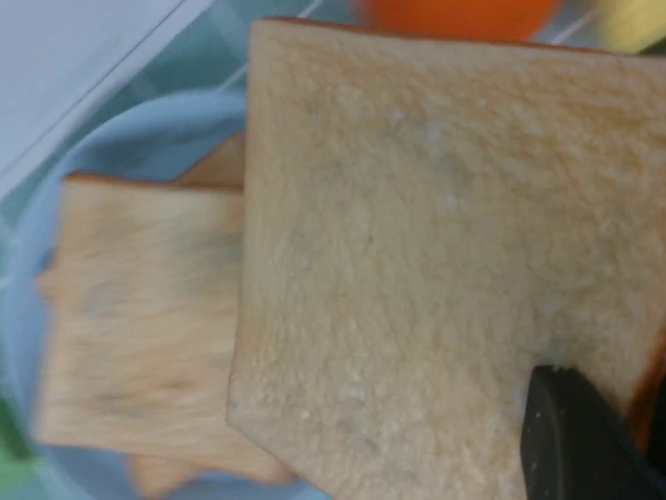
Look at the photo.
pixel (353, 149) range from camera:
13 cm
distant one of pixel (342, 178), pixel (72, 355):
pixel (72, 355)
pixel (264, 372) z distance from camera:
15 cm
pixel (531, 228)/pixel (101, 118) closer to camera:
pixel (531, 228)
